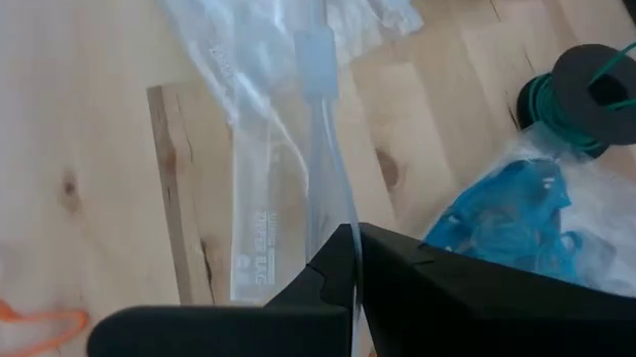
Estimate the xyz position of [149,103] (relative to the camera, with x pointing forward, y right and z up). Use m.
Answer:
(0.208, -0.105, 0.047)

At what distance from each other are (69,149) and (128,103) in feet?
0.14

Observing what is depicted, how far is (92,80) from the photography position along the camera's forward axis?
0.21 m

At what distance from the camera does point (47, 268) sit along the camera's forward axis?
181 millimetres

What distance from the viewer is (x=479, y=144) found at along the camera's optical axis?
0.22m

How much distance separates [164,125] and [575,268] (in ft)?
0.79

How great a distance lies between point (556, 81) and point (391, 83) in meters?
0.10

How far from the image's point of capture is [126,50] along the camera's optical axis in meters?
0.21

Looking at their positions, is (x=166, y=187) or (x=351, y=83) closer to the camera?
(x=166, y=187)

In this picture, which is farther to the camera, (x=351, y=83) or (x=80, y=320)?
(x=351, y=83)

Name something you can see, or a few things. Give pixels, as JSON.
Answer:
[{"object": "clear bag", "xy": [328, 187]}]

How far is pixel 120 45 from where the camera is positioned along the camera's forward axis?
0.21 metres

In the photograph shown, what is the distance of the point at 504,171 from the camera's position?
189 mm

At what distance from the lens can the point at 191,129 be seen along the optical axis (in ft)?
0.68

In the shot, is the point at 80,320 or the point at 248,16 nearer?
the point at 80,320

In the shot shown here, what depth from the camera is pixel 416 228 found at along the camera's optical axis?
202 mm

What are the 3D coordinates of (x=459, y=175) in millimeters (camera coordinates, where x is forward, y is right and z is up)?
(212, 91, 2)
